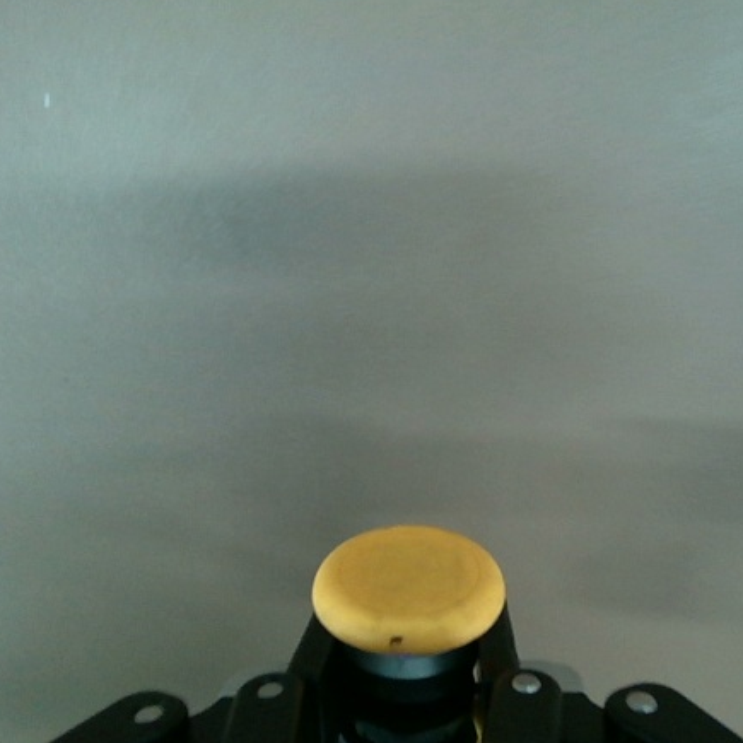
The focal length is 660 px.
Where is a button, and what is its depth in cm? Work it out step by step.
Location: (409, 593)
Opposite edges: (311, 590), (504, 590)
Size in pixels = 504 - 311 = 193 px
Real size ≈ 4.0 cm
Distance = focal length * real size / size in pixels = 660 * 4.0 / 193 = 13.7 cm
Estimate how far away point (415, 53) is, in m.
0.207
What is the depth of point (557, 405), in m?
0.237
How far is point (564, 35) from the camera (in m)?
0.198
